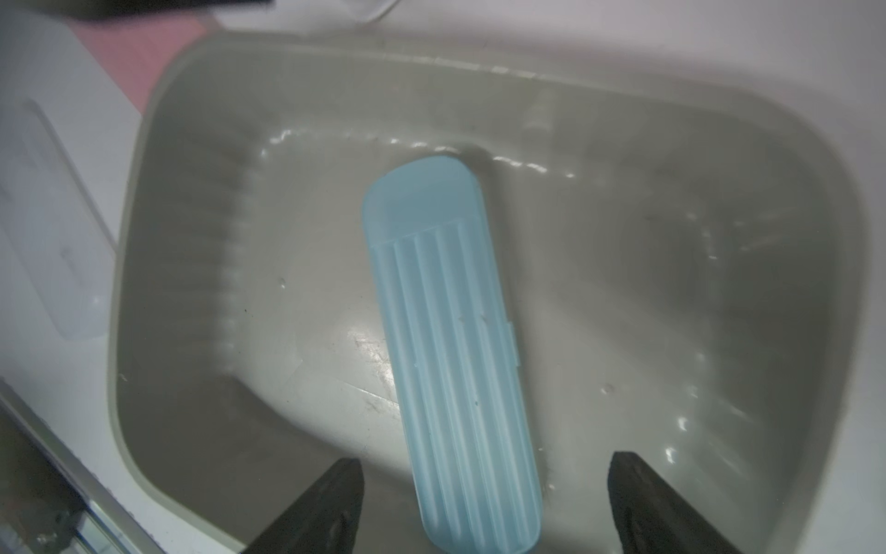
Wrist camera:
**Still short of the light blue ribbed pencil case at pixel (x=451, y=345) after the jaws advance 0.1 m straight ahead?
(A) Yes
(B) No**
B

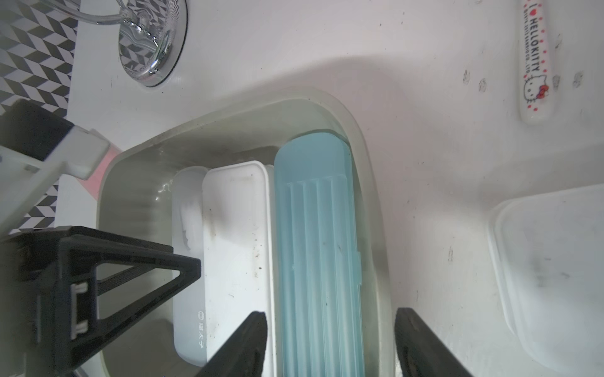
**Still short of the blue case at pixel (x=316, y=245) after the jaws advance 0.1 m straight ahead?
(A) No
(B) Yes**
A

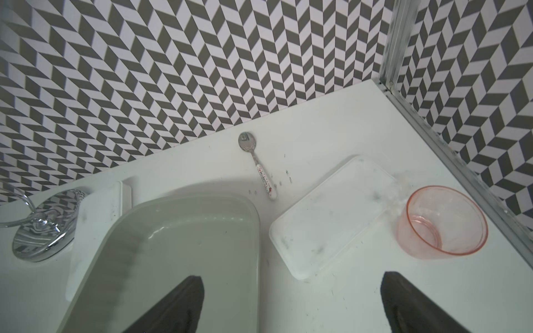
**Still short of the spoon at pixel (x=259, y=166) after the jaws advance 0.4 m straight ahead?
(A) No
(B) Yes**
A

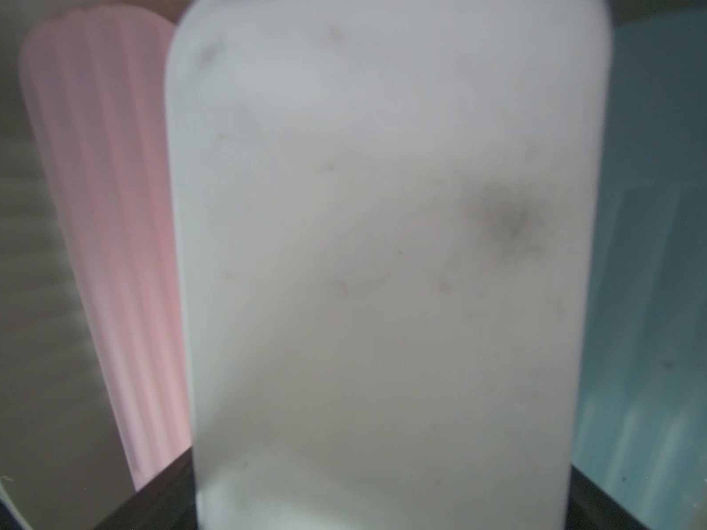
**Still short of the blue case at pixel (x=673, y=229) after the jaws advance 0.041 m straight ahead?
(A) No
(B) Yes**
A

